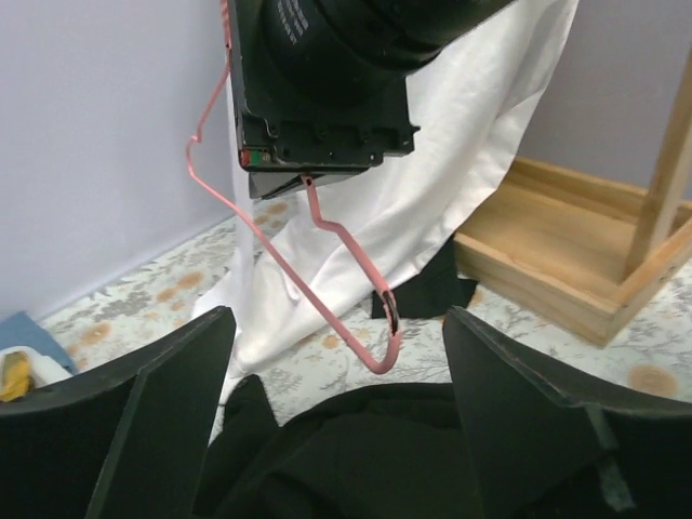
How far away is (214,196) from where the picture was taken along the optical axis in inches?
31.19

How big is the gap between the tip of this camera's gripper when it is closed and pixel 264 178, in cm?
8.6

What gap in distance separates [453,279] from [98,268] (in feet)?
1.898

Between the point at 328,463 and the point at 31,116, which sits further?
the point at 31,116

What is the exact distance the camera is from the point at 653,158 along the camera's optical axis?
574 mm

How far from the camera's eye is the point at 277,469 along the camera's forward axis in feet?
0.929

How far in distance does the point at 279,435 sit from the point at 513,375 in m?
0.328

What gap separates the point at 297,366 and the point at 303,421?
0.105 meters

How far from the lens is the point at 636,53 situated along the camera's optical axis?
1.735ft

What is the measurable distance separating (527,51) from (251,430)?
1.656 feet

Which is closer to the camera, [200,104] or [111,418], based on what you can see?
[111,418]

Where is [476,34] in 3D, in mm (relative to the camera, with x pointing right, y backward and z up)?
(146, -474, 264)

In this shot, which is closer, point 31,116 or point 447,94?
point 447,94

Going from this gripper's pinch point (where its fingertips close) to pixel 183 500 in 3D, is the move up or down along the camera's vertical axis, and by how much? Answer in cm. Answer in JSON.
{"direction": "down", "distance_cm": 3.7}

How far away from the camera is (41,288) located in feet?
2.140

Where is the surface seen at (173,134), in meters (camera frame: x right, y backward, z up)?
(-0.294, -0.701, 0.220)

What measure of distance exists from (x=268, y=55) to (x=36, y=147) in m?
0.602

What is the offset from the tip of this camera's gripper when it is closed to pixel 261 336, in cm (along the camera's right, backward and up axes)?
(-9.7, -33.6, -6.4)

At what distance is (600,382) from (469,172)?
476mm

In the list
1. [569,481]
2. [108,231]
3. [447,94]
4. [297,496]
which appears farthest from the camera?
[108,231]

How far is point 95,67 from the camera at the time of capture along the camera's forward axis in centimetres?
59.6

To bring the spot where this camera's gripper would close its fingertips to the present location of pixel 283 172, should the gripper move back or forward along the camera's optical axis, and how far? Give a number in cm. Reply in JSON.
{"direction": "forward", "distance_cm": 2.7}

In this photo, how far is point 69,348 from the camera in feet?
1.876

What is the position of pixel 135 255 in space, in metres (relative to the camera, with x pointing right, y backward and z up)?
(-0.373, -0.730, 0.017)

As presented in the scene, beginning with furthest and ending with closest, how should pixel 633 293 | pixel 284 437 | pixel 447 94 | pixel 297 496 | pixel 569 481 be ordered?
pixel 447 94, pixel 633 293, pixel 284 437, pixel 297 496, pixel 569 481

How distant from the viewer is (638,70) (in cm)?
53.6

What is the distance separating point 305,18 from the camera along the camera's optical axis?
0.129 metres
